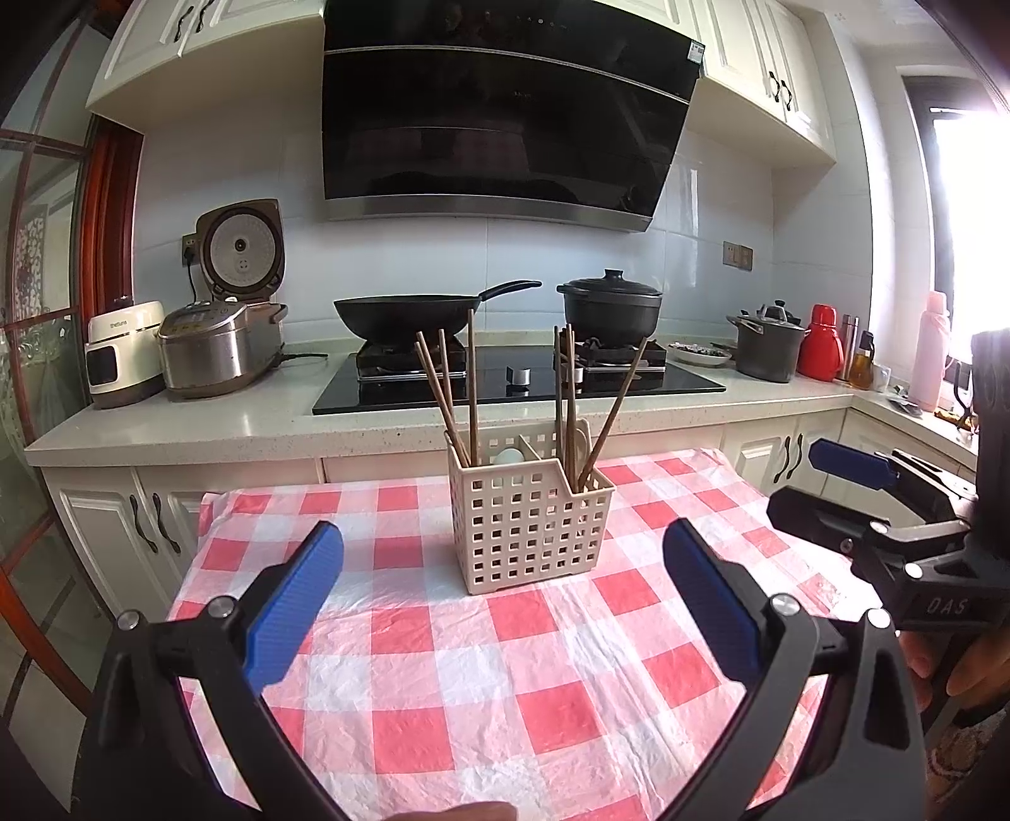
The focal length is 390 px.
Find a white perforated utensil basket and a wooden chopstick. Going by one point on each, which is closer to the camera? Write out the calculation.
White perforated utensil basket: pixel (521, 525), depth ~ 34.0 cm
Wooden chopstick: pixel (584, 477), depth ~ 39.4 cm
Compare the depths: 34.0 < 39.4
Closer: white perforated utensil basket
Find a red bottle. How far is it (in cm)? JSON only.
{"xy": [822, 357], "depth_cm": 91.3}
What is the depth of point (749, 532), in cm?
43.6
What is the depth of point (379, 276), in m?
0.992
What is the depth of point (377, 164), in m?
0.749
